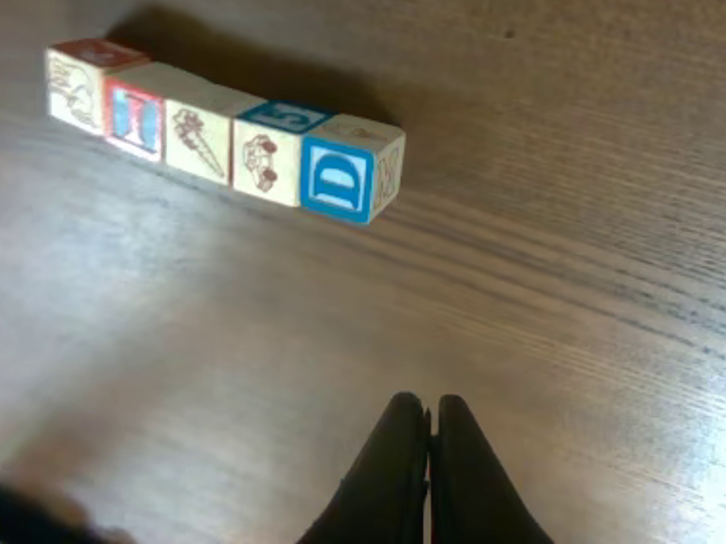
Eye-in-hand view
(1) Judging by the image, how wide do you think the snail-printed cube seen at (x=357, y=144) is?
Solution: My estimate is 3.7 cm.
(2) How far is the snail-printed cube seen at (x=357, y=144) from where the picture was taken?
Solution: It's roughly 22.4 cm from the lens.
